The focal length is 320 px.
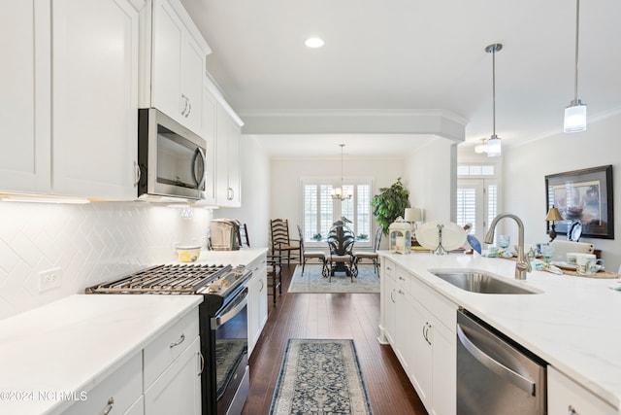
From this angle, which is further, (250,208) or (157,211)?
(250,208)

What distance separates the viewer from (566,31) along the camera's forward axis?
2.39 m

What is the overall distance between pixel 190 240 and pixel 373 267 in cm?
519

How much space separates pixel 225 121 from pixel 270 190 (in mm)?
5031

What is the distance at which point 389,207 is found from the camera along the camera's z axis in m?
7.20

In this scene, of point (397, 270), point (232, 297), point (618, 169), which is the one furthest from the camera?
point (618, 169)

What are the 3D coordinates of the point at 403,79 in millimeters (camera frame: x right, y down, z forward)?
(937, -1295, 3273)

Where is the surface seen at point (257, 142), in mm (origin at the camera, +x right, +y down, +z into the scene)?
(-1013, -1246, 6203)

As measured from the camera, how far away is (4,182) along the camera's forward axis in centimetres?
86

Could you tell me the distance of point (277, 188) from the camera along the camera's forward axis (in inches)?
321

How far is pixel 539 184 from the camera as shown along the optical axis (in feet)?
19.4

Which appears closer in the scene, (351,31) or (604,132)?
(351,31)

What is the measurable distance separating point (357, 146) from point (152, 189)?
222 inches

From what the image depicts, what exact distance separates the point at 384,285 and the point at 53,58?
2.95 meters

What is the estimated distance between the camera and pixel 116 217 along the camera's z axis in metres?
1.88

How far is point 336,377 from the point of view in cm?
254

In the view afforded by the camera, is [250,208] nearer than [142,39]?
No

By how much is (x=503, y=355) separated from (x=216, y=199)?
2269 mm

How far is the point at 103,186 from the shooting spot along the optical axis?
4.17 ft

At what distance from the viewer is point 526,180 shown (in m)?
6.29

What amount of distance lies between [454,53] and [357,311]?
3.07 metres

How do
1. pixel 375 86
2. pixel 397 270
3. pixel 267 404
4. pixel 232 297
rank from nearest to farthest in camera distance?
pixel 232 297
pixel 267 404
pixel 397 270
pixel 375 86

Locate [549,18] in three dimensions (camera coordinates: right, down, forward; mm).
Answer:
(1655, -1303, 2240)
